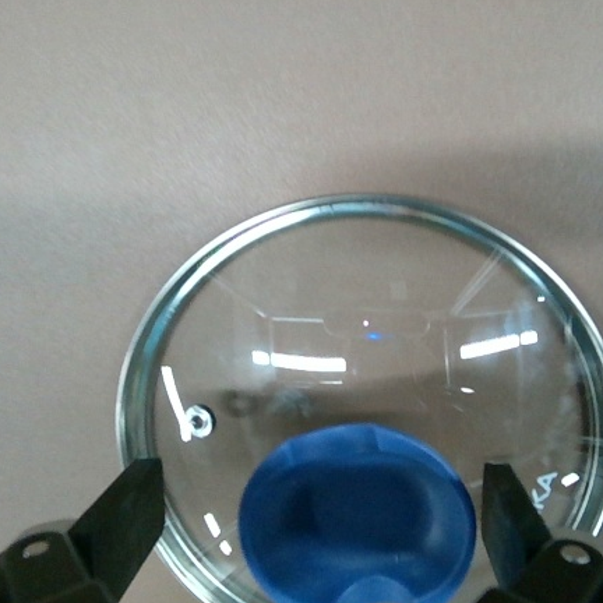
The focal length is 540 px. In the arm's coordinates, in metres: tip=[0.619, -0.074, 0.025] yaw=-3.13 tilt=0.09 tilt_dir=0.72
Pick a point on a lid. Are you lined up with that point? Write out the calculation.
Lid: pixel (391, 311)
Going straight down, the gripper lands at: (323, 493)
Offset right in the picture: about 0.021 m
Offset up in the picture: about 0.050 m
Picture right, in the arm's axes = (cos(yaw), sin(yaw)) = (cos(-3.13), sin(-3.13)) = (-1.000, -0.012)
Picture up, in the arm's axes = (-sin(yaw), cos(yaw)) = (0.012, -1.000)
Move = offset right * picture right + offset up * picture up = 0.021 * (-1.000, -0.012) + 0.050 * (0.012, -1.000) = (-0.020, -0.050) m
Target = tip + move = (0.619, -0.074) + (-0.020, -0.050) = (0.599, -0.124) m
Distance to move = sqrt((-0.020)^2 + (-0.050)^2) = 0.054 m
Lined up (within 0.02 m)? 0.054 >= 0.02, so no
